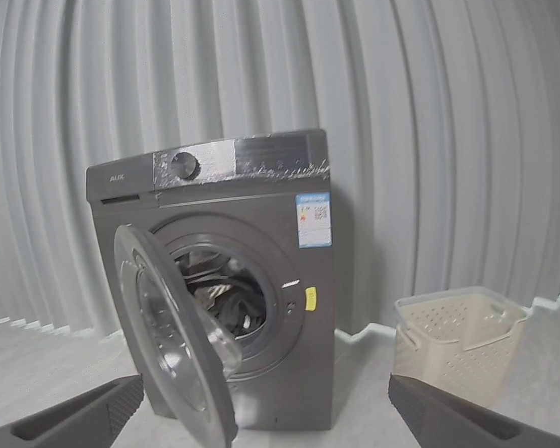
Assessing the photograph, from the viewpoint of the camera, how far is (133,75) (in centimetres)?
101.7

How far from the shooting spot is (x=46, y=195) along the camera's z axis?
1091mm

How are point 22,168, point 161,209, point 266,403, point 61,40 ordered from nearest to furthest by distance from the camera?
1. point 161,209
2. point 266,403
3. point 61,40
4. point 22,168

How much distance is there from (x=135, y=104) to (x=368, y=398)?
1.536 m

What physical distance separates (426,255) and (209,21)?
140.7 centimetres

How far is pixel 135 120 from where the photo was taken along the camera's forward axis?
1057mm

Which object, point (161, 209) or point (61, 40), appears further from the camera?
point (61, 40)

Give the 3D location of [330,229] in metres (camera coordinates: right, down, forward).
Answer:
(0.103, 0.010, 0.534)

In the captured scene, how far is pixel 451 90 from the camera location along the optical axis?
955 mm

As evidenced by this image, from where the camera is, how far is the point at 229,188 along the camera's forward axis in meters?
0.530

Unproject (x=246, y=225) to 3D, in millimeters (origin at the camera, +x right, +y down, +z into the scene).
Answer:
(-71, 1, 550)

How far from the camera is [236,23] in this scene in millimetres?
915

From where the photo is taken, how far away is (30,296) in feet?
3.962

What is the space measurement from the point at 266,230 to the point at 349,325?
32.42 inches

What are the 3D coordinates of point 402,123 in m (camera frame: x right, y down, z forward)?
(0.498, -0.411, 0.992)

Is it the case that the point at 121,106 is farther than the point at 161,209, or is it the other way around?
the point at 121,106

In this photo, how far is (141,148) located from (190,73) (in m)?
0.399

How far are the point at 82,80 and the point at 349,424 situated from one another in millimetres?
1771

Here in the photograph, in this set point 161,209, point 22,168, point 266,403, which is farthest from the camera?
point 22,168

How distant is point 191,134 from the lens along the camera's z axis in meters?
1.027

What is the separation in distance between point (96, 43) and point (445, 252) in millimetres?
1903

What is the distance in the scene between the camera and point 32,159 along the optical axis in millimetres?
1036

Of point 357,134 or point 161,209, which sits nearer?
point 161,209
